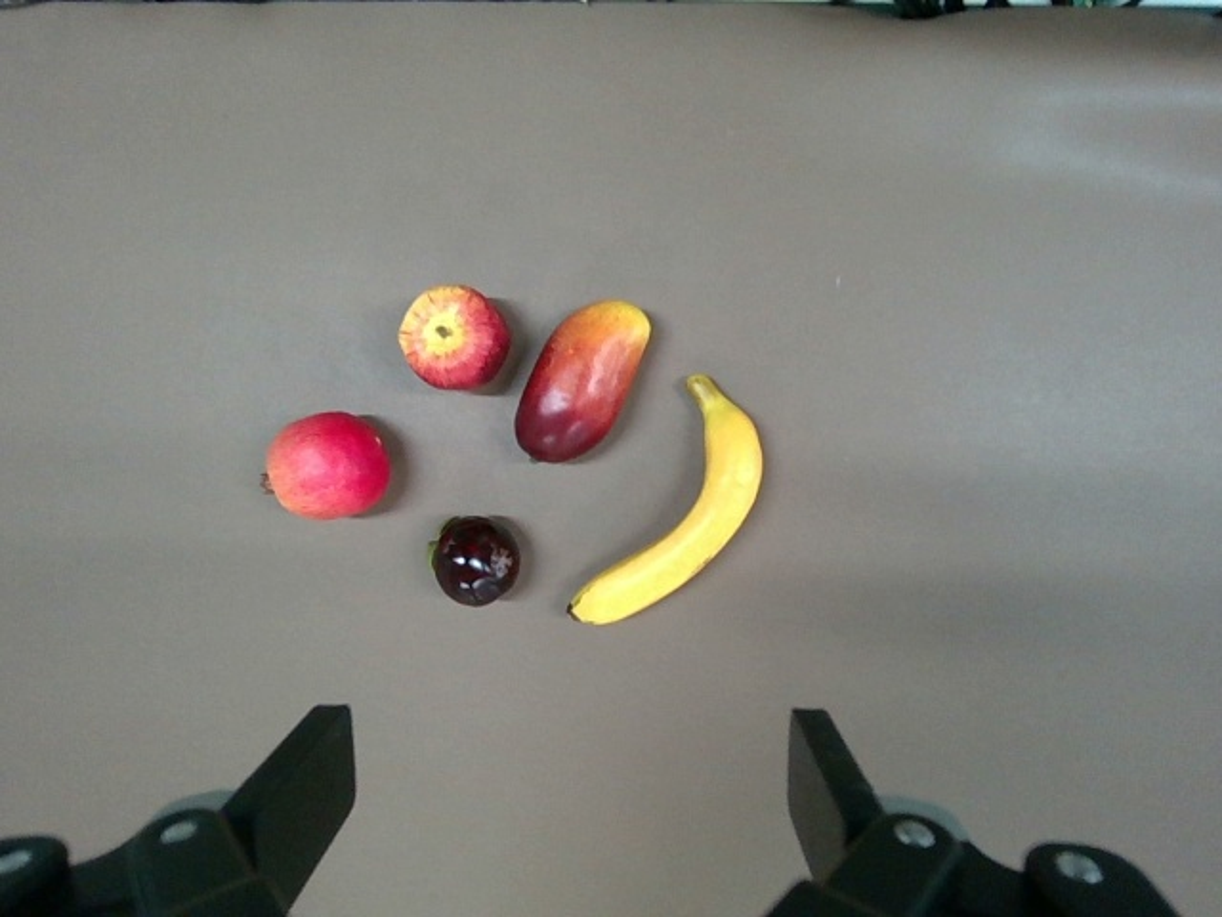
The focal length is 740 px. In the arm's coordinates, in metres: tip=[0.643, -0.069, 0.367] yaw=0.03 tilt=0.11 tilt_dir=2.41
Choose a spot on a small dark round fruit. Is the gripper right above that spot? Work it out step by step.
Small dark round fruit: pixel (472, 554)
Spot straight below the gripper: (643, 548)
Error right in the image ≈ -0.113 m
Error up in the image ≈ 0.000 m
Image right, in the arm's axes = (cos(yaw), sin(yaw)) = (cos(0.03), sin(0.03)) = (1.000, 0.030)
Image up, in the arm's axes = (-sin(yaw), cos(yaw)) = (-0.030, 1.000)
Move = error right × image right + error up × image up = -0.113 × (1.000, 0.030) + 0.000 × (-0.030, 1.000) = (-0.113, -0.003) m
Goal = tip + move = (0.643, -0.069) + (-0.113, -0.003) = (0.530, -0.072) m
Distance to move = √((-0.113)² + (-0.003)²) = 0.113 m
Lined up (within 0.02 m)? 0.113 ≥ 0.02, so no
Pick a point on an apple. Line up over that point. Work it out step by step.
Apple: pixel (451, 333)
Spot straight below the gripper: (643, 548)
Error right in the image ≈ -0.118 m
Error up in the image ≈ 0.146 m
Image right, in the arm's axes = (cos(yaw), sin(yaw)) = (cos(0.03), sin(0.03)) = (1.000, 0.030)
Image up, in the arm's axes = (-sin(yaw), cos(yaw)) = (-0.030, 1.000)
Move = error right × image right + error up × image up = -0.118 × (1.000, 0.030) + 0.146 × (-0.030, 1.000) = (-0.122, 0.142) m
Goal = tip + move = (0.643, -0.069) + (-0.122, 0.142) = (0.521, 0.073) m
Distance to move = √((-0.122)² + 0.142²) = 0.187 m
Lined up before the move (within 0.02 m)? 0.187 ≥ 0.02, so no
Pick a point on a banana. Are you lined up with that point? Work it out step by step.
Banana: pixel (655, 572)
Spot straight below the gripper: (643, 548)
Error right in the image ≈ 0.009 m
Error up in the image ≈ -0.015 m
Image right, in the arm's axes = (cos(yaw), sin(yaw)) = (cos(0.03), sin(0.03)) = (1.000, 0.030)
Image up, in the arm's axes = (-sin(yaw), cos(yaw)) = (-0.030, 1.000)
Move = error right × image right + error up × image up = 0.009 × (1.000, 0.030) + (-0.015) × (-0.030, 1.000) = (0.009, -0.015) m
Goal = tip + move = (0.643, -0.069) + (0.009, -0.015) = (0.652, -0.084) m
Distance to move = √(0.009² + (-0.015)²) = 0.017 m
Lined up (within 0.02 m)? 0.017 < 0.02, so yes
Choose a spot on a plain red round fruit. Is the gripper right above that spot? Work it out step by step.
Plain red round fruit: pixel (329, 463)
Spot straight below the gripper: (643, 548)
Error right in the image ≈ -0.203 m
Error up in the image ≈ 0.064 m
Image right, in the arm's axes = (cos(yaw), sin(yaw)) = (cos(0.03), sin(0.03)) = (1.000, 0.030)
Image up, in the arm's axes = (-sin(yaw), cos(yaw)) = (-0.030, 1.000)
Move = error right × image right + error up × image up = -0.203 × (1.000, 0.030) + 0.064 × (-0.030, 1.000) = (-0.205, 0.058) m
Goal = tip + move = (0.643, -0.069) + (-0.205, 0.058) = (0.438, -0.011) m
Distance to move = √((-0.205)² + 0.058²) = 0.213 m
Lined up (within 0.02 m)? 0.213 ≥ 0.02, so no
